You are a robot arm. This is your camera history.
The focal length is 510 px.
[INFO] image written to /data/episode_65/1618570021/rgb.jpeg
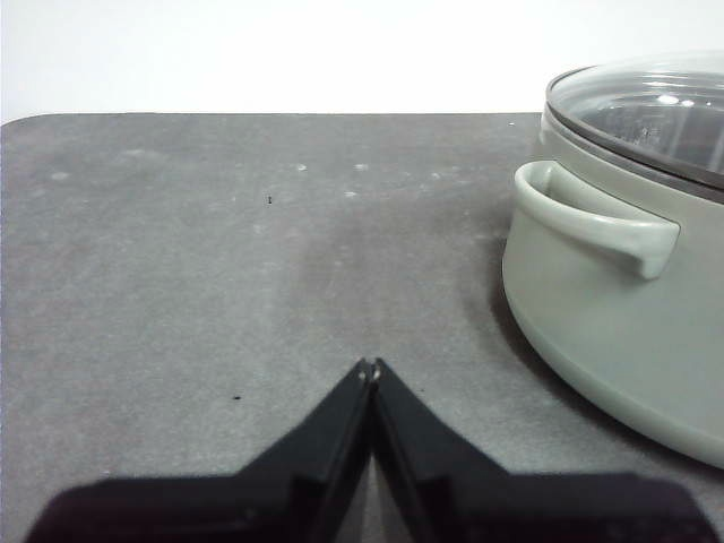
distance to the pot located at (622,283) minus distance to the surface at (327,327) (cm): -11
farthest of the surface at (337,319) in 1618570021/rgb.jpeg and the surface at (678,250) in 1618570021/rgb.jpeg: surface at (337,319) in 1618570021/rgb.jpeg
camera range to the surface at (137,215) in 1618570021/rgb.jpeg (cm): 45
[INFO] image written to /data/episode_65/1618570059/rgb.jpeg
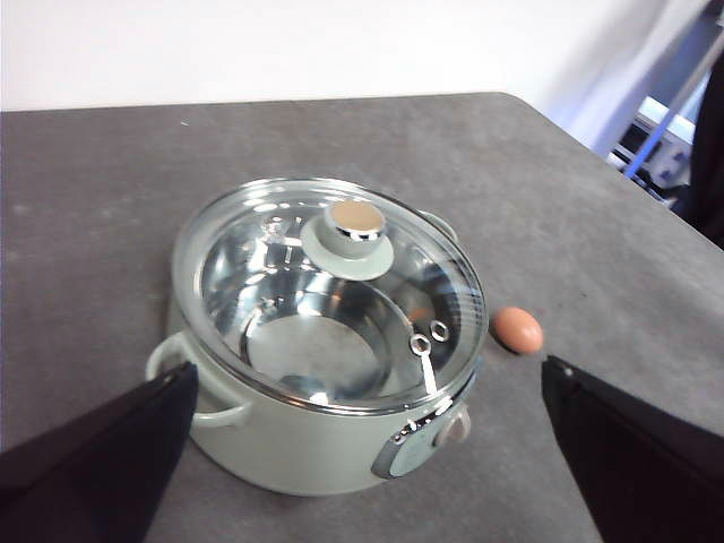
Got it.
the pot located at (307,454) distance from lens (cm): 34
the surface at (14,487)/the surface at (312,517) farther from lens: surface at (312,517)
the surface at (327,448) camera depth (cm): 33
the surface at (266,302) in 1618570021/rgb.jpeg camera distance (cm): 35
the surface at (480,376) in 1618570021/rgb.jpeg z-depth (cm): 30
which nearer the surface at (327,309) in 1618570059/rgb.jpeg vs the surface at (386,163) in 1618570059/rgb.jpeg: surface at (327,309) in 1618570059/rgb.jpeg
